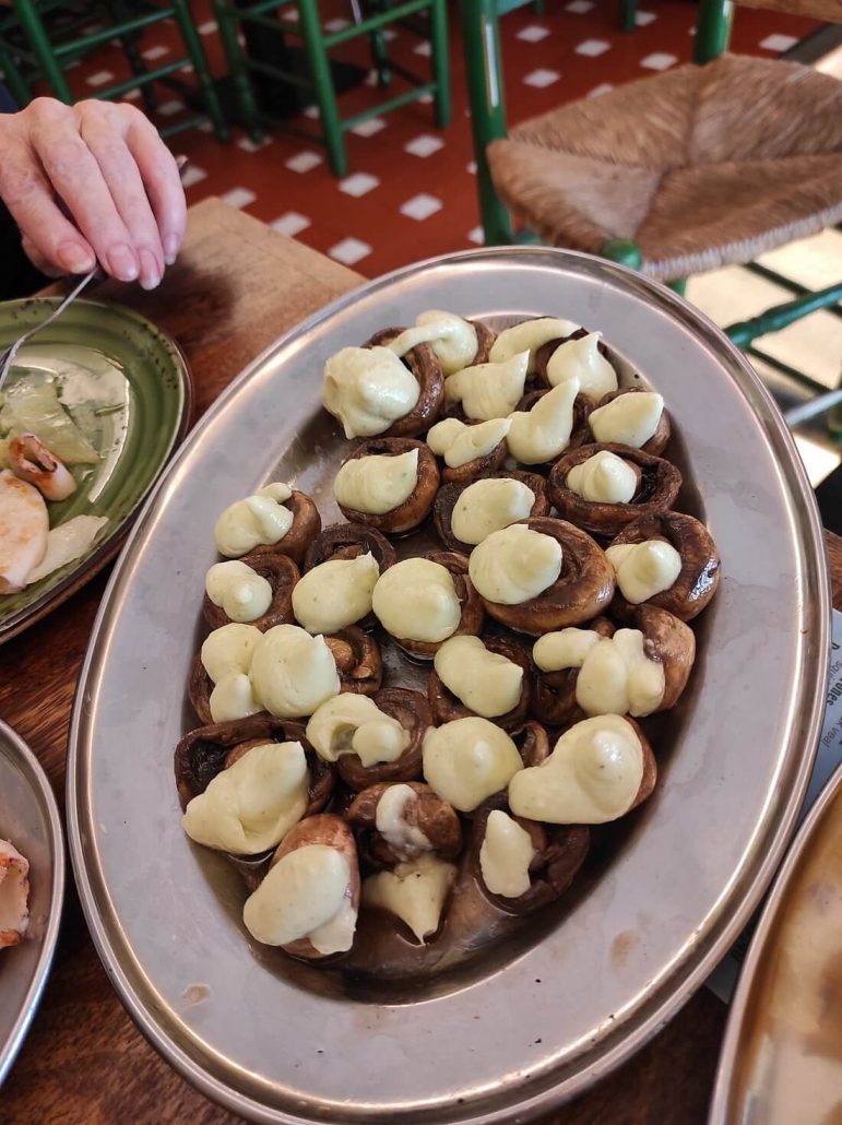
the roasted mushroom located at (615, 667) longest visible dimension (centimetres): 5
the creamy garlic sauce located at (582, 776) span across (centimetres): 3
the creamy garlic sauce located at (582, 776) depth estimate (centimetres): 33
